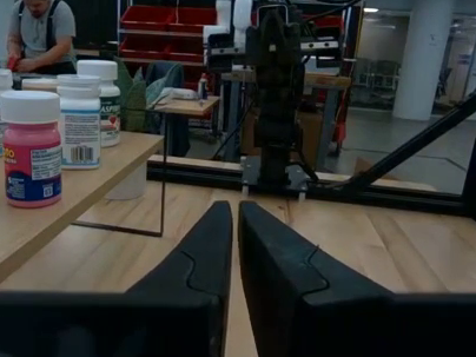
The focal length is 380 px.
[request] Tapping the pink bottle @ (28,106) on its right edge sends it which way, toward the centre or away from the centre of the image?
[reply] away from the centre
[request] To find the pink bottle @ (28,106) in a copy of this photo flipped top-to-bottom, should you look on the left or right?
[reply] left
